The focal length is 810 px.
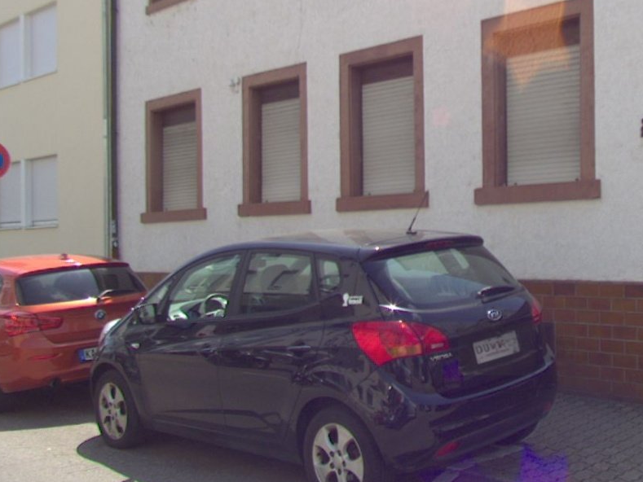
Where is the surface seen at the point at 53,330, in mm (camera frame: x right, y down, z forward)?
(-2448, 808, 8018)

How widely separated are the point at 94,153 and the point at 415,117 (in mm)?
7344

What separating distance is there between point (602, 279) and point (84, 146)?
10263 mm

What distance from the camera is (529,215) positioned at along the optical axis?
7.71 meters

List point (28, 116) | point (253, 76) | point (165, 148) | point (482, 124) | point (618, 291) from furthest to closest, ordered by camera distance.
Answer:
point (28, 116), point (165, 148), point (253, 76), point (482, 124), point (618, 291)

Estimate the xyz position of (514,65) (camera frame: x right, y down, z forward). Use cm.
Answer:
(197, -174, 806)

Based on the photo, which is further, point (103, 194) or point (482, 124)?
point (103, 194)

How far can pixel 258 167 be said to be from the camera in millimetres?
11147

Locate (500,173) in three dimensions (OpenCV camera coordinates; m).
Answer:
(1.83, -0.67, 8.08)

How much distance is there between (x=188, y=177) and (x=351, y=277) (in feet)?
25.1

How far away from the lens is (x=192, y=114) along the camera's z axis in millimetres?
12352

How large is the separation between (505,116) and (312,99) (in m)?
2.86

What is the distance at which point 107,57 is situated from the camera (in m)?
14.1

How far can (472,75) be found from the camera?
8.23 m

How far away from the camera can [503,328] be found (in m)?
4.82

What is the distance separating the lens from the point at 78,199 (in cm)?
1491

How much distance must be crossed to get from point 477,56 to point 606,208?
2.17 meters

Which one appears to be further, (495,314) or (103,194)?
(103,194)

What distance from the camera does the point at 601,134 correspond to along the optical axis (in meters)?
7.11

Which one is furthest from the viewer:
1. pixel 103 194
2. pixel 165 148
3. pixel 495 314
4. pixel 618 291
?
pixel 103 194

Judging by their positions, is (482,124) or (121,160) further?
(121,160)

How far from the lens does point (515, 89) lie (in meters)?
8.05

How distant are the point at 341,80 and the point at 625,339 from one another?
4.61 meters
